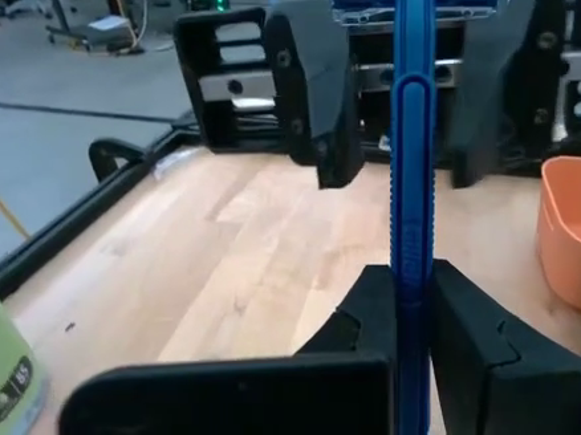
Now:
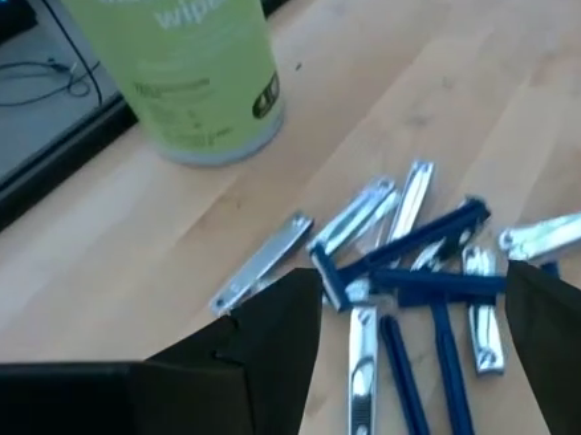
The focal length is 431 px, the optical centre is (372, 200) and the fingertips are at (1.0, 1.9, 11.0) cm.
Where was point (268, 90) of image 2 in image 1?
[12, 382]
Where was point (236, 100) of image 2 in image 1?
out of view
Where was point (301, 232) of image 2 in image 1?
out of view
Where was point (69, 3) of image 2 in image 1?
out of view
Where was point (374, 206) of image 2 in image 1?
out of view
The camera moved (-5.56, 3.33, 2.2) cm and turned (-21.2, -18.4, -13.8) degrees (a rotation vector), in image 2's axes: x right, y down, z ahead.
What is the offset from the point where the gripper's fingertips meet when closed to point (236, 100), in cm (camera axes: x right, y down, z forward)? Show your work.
Match in image 1: out of view, so can't triangulate
Estimated depth ≈ 28.0 cm
Right of the camera = (x − centre x) × depth ÷ focal length = (236 − 372) × 28.0 ÷ 431 = -8.8 cm
Down from the camera = (y − centre y) × depth ÷ focal length = (100 − 200) × 28.0 ÷ 431 = -6.5 cm
From the fingertips = (right, down, depth) − fingertips = (-8.8, -6.5, 28.0) − (1.0, 1.9, 11.0) = (-9.8, -8.4, 17.0) cm
If I closed now, would that point be between the fingertips? no
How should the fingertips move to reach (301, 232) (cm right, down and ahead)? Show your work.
Match in image 1: out of view, so can't triangulate
Estimated depth ≈ 27.1 cm
Right of the camera = (x − centre x) × depth ÷ focal length = (301 − 372) × 27.1 ÷ 431 = -4.5 cm
Down from the camera = (y − centre y) × depth ÷ focal length = (232 − 200) × 27.1 ÷ 431 = 2.0 cm
From the fingertips = (right, down, depth) − fingertips = (-4.5, 2.0, 27.1) − (1.0, 1.9, 11.0) = (-5.5, 0.1, 16.1) cm
If I closed now, would that point be between the fingertips? no
